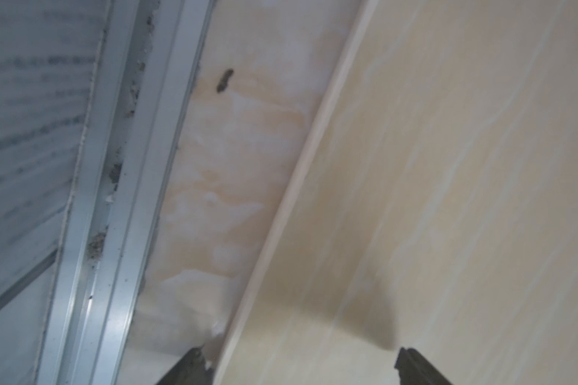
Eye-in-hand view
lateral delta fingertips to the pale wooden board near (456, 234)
right by 6 cm
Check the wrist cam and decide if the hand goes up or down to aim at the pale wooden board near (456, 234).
up
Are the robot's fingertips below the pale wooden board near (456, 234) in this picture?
yes
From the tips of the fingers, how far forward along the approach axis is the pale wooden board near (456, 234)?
2 cm
